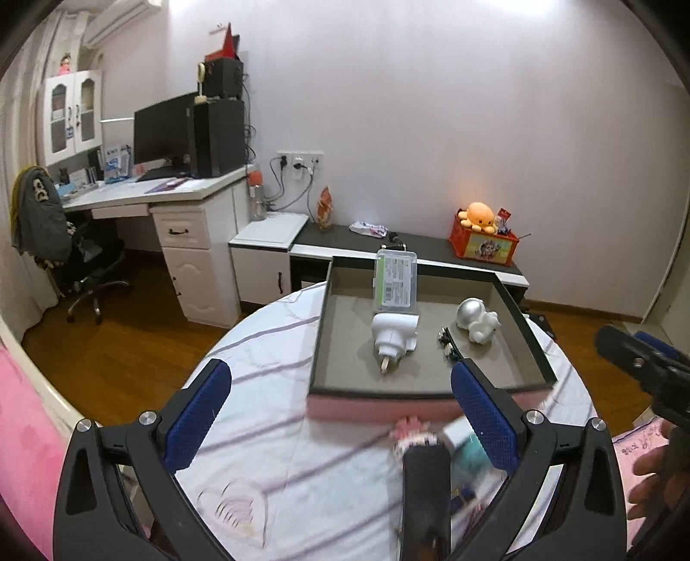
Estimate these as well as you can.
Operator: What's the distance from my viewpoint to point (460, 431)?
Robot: Roughly 20.1 centimetres.
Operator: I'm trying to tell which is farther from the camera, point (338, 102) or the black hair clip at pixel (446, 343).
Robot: Point (338, 102), it's more distant.
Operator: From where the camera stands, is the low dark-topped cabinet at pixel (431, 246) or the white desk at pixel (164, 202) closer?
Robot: That's the white desk.
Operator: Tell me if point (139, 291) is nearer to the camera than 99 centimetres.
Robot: No.
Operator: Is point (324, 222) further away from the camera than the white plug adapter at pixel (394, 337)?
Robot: Yes.
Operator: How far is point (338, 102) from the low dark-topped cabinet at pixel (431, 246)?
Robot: 86.8 centimetres or so.
